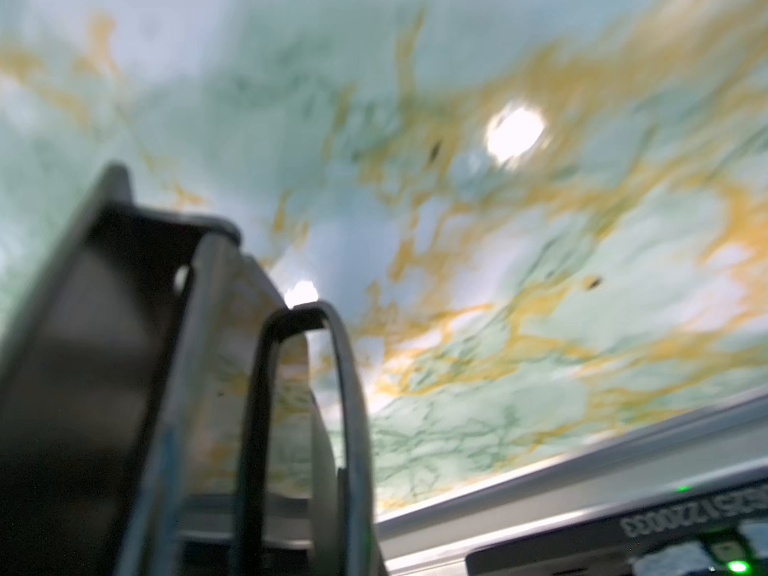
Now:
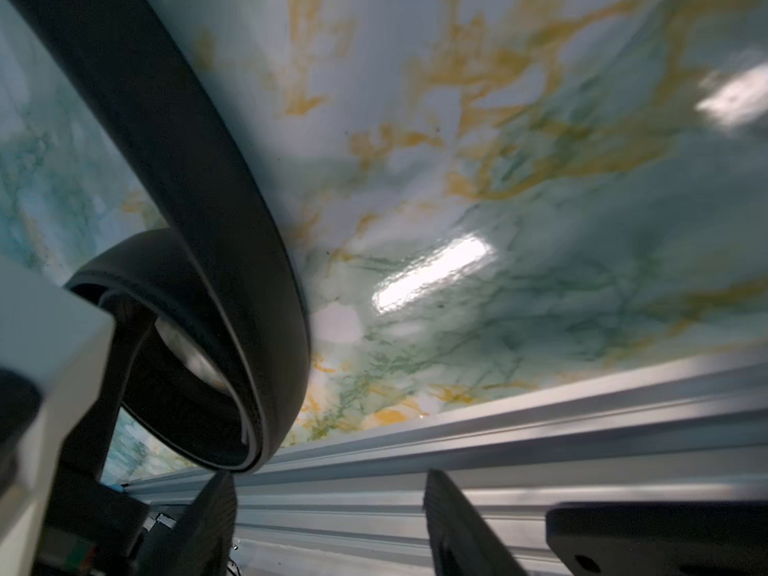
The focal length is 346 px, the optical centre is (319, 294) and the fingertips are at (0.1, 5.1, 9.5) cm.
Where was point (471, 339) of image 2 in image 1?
[402, 469]
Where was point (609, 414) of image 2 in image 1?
[492, 495]
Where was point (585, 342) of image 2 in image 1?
[479, 461]
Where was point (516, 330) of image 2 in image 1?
[434, 461]
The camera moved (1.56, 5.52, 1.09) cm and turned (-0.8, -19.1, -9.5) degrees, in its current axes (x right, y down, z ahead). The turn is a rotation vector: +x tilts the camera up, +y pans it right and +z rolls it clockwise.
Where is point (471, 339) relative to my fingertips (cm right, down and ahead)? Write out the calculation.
Same point in image 1: (402, 469)
Lens distortion: small
Without the rotation = (402, 469) rotated by (0.8, 19.1, 9.5) degrees = (502, 509)
Shift in y = 509 − 339 = 170 px
Pixels from centre = 509 − 294 = 215 px
Depth = (focal length × move down − pixels from centre × move ahead) / shift = (346 × 5.52 − 215 × 1.09) / 170 = (1909.92 − 234.35) / 170 = 1675.57 / 170 = 9.9 cm
Right of the camera = (x − centre x) × depth / focal length = (471 − 319) × 9.9 / 346 = 4.3 cm
Down from the camera = (y − centre y) × depth / focal length = (339 − 294) × 9.9 / 346 = 1.3 cm
Offset = (right, down, depth) − fingertips = (4.3, 1.3, 9.9) − (0.1, 5.1, 9.5) = (4.2, -3.8, 0.4) cm
Between the fingers? no
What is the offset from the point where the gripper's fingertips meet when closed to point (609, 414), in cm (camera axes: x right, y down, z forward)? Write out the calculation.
Same point in image 1: (492, 495)
Lens distortion: small
Without the rotation = (492, 495) rotated by (0.8, 19.1, 9.5) degrees = (619, 581)
Shift in y = 581 − 414 = 167 px
Pixels from centre = 581 − 294 = 287 px
Depth = (focal length × move down − pixels from centre × move ahead) / shift = (346 × 5.52 − 287 × 1.09) / 167 = (1909.92 − 312.83) / 167 = 1597.09 / 167 = 9.6 cm
Right of the camera ≈ 8.0 cm
Down from the camera ≈ 3.1 cm
Offset = (right, down, depth) − fingertips = (8.0, 3.1, 9.6) − (0.1, 5.1, 9.5) = (7.9, -2.0, 0.1) cm
Between the fingers? no
